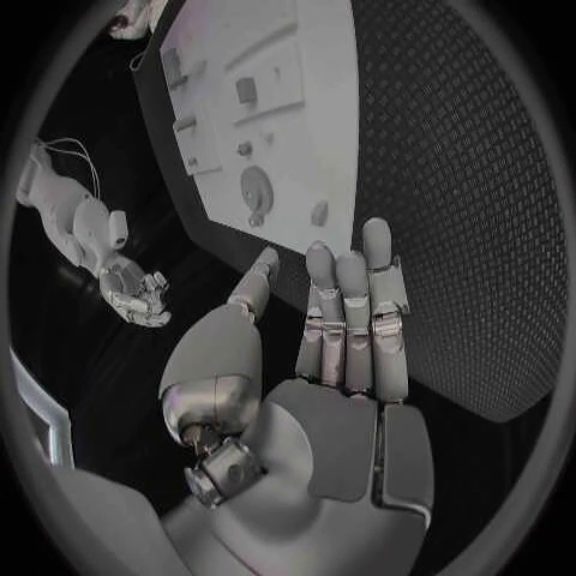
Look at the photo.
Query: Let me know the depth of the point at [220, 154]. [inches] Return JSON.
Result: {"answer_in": 9.0}
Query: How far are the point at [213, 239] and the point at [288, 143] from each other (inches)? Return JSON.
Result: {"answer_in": 16.6}
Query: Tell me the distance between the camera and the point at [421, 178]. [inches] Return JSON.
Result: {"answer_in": 4.0}
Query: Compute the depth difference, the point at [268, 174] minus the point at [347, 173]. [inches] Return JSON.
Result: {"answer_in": 2.3}
